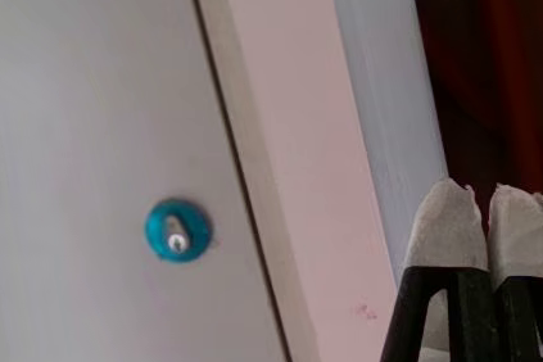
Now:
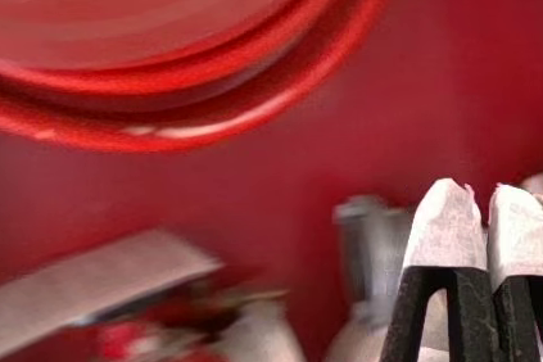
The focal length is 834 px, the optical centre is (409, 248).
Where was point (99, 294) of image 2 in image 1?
out of view
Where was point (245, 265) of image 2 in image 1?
out of view
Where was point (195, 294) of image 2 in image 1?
out of view
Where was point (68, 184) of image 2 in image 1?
out of view
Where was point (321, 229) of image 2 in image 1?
out of view
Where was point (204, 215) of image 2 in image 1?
out of view
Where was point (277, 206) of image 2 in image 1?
out of view
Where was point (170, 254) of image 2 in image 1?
out of view
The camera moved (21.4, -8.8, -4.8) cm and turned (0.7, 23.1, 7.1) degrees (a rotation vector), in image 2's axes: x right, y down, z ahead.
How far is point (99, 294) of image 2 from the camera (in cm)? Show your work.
In image 1: out of view, so can't triangulate
Depth by eye ≈ 54.3 cm
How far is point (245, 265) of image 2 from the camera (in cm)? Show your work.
In image 1: out of view, so can't triangulate
Depth by eye ≈ 71.0 cm
